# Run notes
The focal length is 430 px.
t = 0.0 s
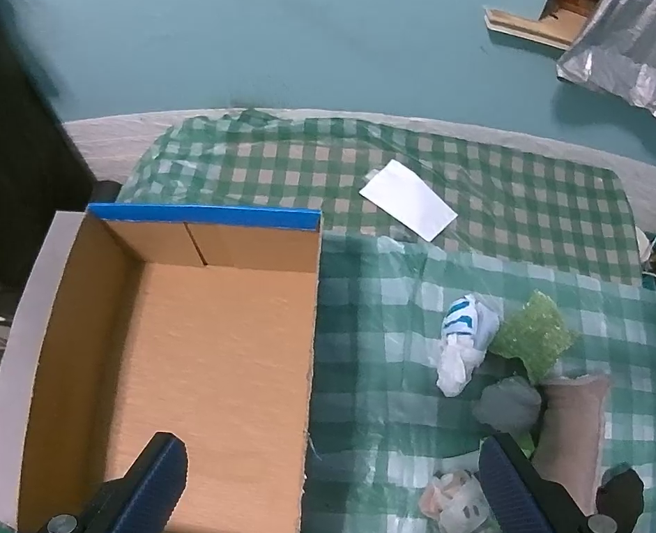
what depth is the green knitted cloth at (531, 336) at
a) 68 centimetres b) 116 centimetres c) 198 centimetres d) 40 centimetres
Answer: d) 40 centimetres
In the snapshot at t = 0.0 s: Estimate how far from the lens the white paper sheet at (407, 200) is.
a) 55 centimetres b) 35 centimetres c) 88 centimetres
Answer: c) 88 centimetres
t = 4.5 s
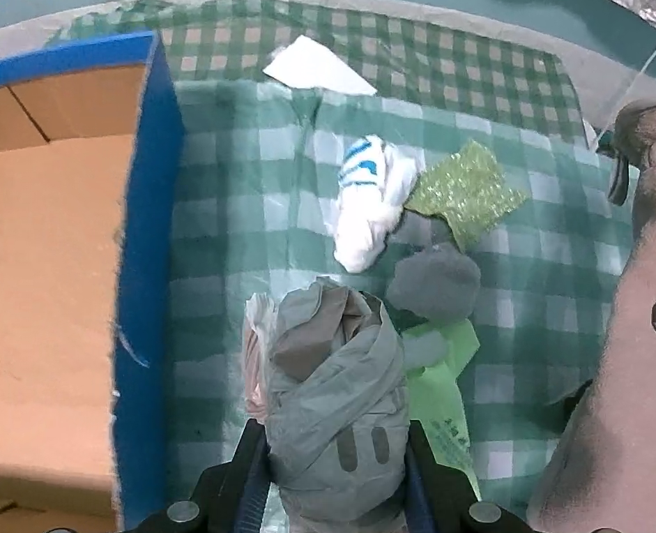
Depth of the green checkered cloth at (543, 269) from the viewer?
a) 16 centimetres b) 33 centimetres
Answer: b) 33 centimetres
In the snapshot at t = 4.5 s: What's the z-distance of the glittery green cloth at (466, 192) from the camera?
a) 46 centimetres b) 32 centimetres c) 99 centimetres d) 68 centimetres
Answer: b) 32 centimetres
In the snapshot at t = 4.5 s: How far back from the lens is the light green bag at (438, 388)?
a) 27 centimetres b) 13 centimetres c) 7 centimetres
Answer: a) 27 centimetres
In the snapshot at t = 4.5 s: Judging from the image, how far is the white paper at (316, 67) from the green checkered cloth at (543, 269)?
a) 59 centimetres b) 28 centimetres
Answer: a) 59 centimetres
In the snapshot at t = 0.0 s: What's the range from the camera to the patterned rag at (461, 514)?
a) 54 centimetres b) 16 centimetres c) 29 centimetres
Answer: c) 29 centimetres
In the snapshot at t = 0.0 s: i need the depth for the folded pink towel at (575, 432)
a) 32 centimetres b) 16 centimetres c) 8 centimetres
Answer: a) 32 centimetres
